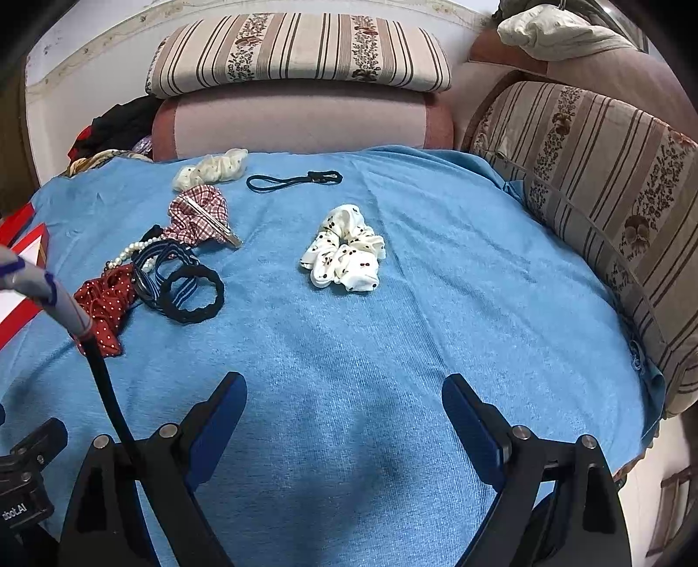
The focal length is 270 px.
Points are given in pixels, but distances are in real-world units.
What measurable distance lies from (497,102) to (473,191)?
1.104 ft

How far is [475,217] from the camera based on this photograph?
351 mm

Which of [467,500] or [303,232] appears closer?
[467,500]

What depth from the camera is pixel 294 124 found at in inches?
19.93

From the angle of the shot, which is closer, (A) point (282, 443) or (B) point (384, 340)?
(A) point (282, 443)

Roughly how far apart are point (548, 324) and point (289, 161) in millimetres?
491

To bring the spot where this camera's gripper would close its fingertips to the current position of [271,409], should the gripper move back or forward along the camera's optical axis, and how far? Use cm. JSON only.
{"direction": "forward", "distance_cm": 2.5}

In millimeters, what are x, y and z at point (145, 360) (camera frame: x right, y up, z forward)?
(-154, -46, 160)

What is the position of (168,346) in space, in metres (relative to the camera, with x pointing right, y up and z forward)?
(-0.137, -0.036, 0.173)

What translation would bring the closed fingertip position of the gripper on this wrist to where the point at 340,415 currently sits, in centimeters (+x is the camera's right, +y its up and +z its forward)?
(-0.4, -3.5, 2.7)

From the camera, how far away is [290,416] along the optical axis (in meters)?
0.152

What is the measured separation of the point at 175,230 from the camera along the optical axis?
9.54 inches

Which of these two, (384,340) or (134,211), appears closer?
(384,340)

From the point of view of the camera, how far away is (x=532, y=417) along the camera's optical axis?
15.6 centimetres

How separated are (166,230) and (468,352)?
31.9cm

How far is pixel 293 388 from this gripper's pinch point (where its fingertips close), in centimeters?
5.5

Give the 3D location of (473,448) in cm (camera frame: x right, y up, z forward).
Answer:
(4.5, -5.1, 7.5)

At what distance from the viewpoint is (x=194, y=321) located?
19.0 centimetres

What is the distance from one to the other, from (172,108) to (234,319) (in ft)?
2.087

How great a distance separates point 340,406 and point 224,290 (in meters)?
0.135

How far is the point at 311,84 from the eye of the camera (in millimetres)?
458

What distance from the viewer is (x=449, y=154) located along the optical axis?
1.740ft

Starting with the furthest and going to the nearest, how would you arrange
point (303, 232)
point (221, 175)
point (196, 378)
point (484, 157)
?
point (484, 157) → point (221, 175) → point (303, 232) → point (196, 378)

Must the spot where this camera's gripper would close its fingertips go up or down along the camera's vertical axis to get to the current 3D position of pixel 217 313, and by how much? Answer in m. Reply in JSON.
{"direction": "up", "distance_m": 0.026}

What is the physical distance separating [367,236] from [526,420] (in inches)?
8.37

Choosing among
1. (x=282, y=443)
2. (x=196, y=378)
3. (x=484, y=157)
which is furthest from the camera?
(x=484, y=157)

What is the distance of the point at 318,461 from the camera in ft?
0.442
